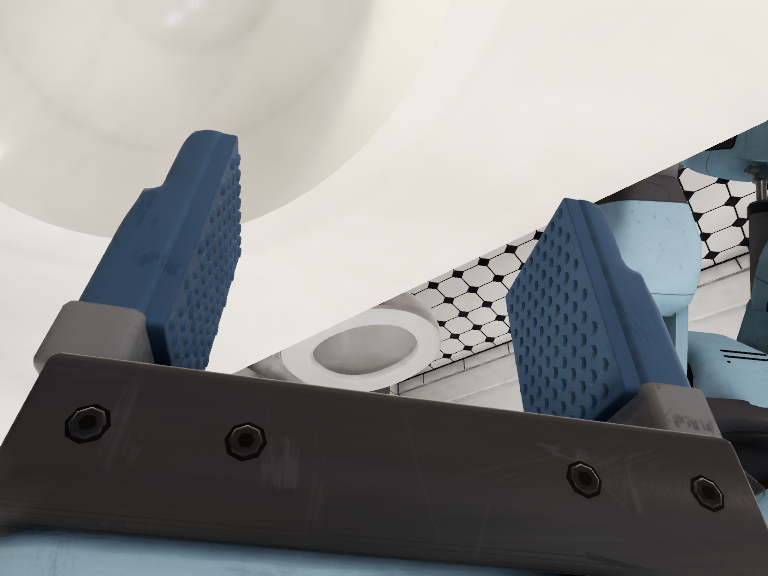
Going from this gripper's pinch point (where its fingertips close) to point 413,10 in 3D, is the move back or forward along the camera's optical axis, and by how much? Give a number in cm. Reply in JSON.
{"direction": "forward", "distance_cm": 19.8}

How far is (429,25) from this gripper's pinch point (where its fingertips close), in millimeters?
239

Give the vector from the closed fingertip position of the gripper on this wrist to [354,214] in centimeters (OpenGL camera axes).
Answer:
(-2.6, 4.4, -28.7)

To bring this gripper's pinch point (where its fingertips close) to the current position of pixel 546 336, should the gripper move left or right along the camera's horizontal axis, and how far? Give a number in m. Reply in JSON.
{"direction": "right", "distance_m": 0.035}

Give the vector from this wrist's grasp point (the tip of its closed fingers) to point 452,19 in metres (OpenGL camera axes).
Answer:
(0.039, 0.145, -0.177)

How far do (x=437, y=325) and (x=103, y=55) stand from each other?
104.8cm

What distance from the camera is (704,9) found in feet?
0.96

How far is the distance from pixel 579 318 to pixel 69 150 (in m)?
0.49

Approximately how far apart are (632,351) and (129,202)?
0.47 meters

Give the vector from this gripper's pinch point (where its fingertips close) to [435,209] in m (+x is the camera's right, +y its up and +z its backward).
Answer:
(0.039, 0.047, -0.280)

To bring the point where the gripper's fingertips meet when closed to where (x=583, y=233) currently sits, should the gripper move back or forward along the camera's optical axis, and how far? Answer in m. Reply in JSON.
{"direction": "back", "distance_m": 0.017}

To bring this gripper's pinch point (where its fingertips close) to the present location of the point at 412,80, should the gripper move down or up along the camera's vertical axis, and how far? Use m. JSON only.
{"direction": "up", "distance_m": 0.121}

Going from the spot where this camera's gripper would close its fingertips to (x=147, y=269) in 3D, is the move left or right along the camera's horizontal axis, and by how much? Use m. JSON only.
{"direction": "left", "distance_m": 0.039}

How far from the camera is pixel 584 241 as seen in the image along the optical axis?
0.365ft

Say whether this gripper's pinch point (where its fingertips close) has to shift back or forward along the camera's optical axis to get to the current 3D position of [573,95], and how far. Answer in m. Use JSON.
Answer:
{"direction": "forward", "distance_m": 0.204}

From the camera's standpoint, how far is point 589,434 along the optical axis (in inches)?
2.81

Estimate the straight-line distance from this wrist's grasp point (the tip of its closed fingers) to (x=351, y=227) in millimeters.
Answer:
301

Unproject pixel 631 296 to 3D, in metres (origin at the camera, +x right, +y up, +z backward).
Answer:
(0.049, -0.002, -0.101)

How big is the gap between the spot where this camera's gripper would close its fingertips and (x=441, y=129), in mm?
248

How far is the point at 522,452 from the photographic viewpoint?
6.7cm
